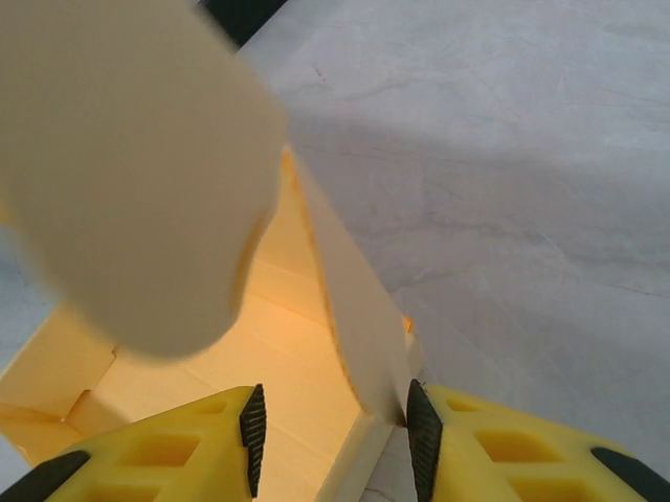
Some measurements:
distance gripper fingertips→the paper box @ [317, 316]? [centimeters] No need to be exact. Write numbers in words.

ten centimetres

